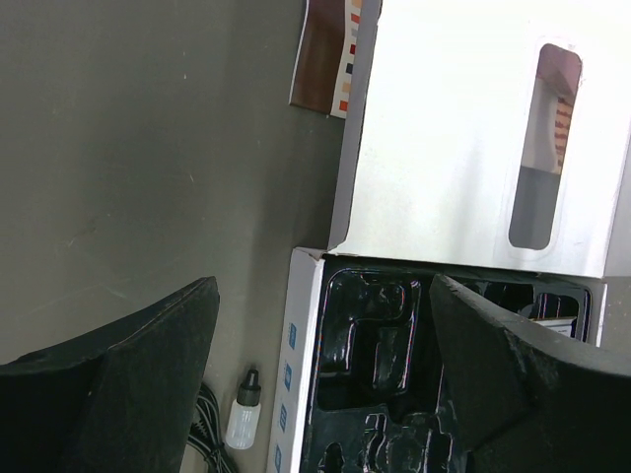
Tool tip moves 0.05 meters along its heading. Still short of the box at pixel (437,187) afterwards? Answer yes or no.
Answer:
Yes.
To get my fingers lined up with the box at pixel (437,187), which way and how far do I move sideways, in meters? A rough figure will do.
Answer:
0.08 to the right
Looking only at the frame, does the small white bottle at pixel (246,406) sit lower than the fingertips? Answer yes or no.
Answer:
Yes.
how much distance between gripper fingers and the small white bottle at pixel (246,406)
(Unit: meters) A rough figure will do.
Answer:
0.17
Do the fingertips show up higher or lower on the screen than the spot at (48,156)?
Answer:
Lower.
